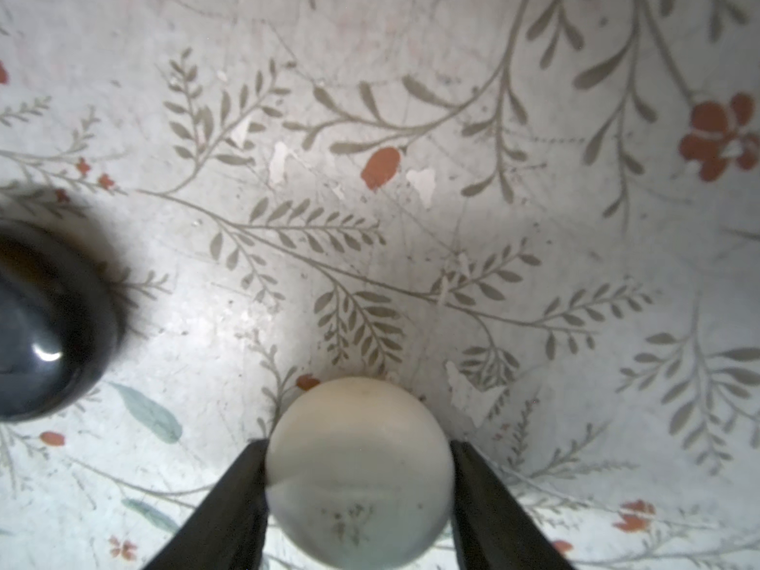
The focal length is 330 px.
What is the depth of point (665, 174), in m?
0.08
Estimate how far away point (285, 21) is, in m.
0.08
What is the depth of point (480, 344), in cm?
9.3
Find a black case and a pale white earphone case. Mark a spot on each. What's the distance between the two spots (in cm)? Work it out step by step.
Black case: at (7, 320), depth ~ 7.6 cm
Pale white earphone case: at (360, 471), depth ~ 8.0 cm
Offset across the image ~ 8.9 cm
Depth offset = 8.0 - 7.6 = 0.4 cm
Total distance = sqrt(offset across the image**2 + depth offset**2) = sqrt(8.9**2 + 0.4**2) = 8.9 cm
